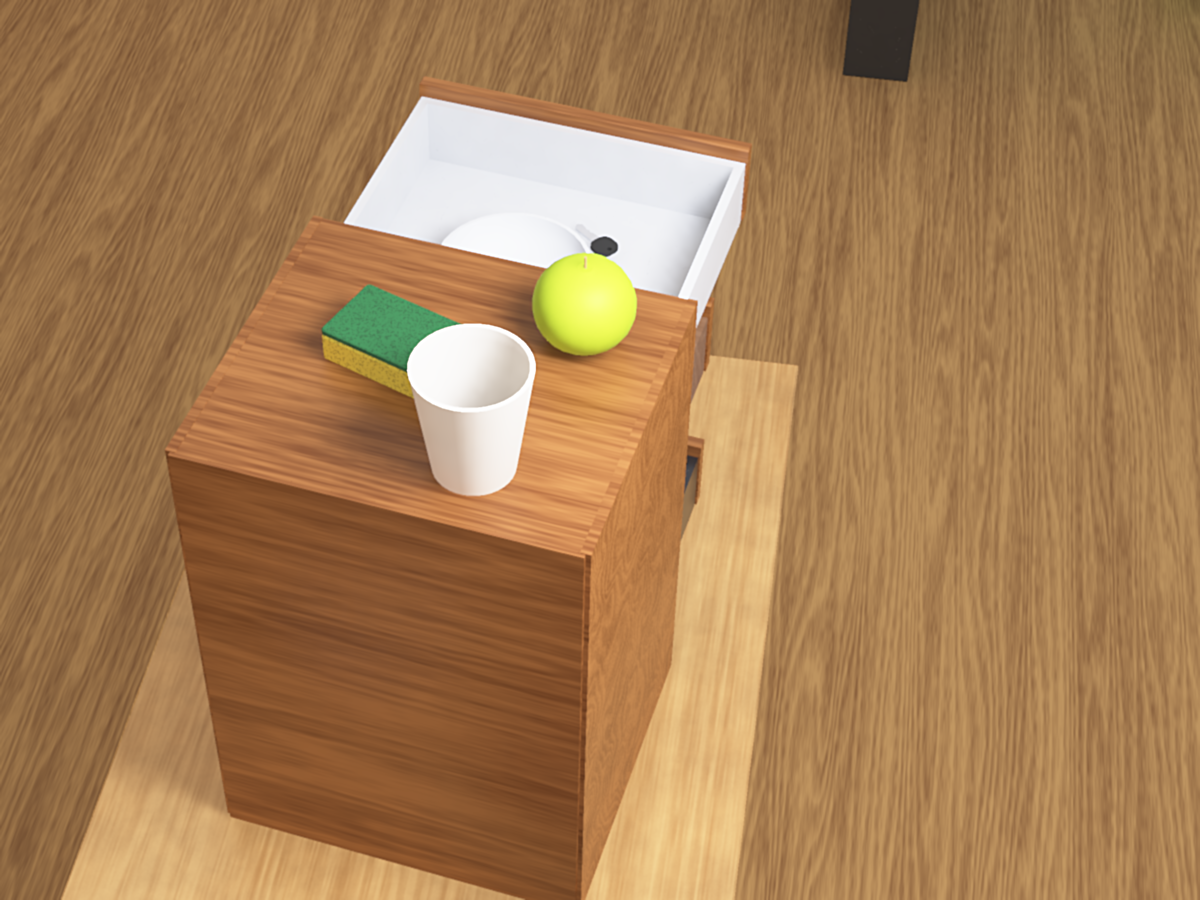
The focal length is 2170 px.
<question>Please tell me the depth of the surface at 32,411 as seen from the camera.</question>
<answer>About 3.33 m</answer>
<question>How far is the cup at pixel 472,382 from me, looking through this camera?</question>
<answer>About 1.57 m</answer>
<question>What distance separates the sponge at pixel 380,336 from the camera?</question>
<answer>About 1.63 m</answer>
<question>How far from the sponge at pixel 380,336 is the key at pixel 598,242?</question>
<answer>About 0.32 m</answer>
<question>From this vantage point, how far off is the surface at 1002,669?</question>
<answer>About 3.02 m</answer>
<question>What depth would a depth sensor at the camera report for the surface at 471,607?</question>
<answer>About 1.60 m</answer>
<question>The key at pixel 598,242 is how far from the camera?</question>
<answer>About 1.89 m</answer>
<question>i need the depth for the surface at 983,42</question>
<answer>About 4.07 m</answer>
